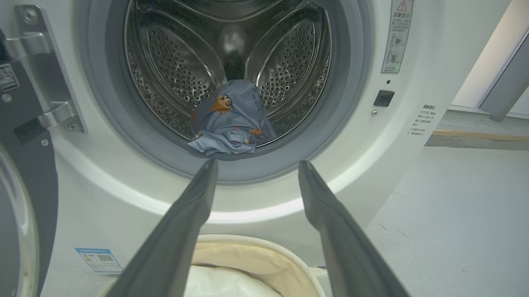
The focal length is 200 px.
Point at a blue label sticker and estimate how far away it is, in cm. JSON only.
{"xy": [98, 257], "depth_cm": 42.8}
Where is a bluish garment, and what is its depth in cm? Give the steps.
Location: (232, 128)
Edge pixels: (195, 135), (262, 108)
Apparent size = sqrt((262 - 195)**2 + (135 - 108)**2) = 72 px
Real size ~ 14.8 cm
Depth = focal length * real size / apparent size = 200 * 14.8 / 72 = 41.1 cm
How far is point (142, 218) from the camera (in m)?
0.351
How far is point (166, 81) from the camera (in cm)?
57.2
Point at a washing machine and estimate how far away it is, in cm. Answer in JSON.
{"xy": [357, 65], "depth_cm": 24.1}
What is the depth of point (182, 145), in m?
0.350
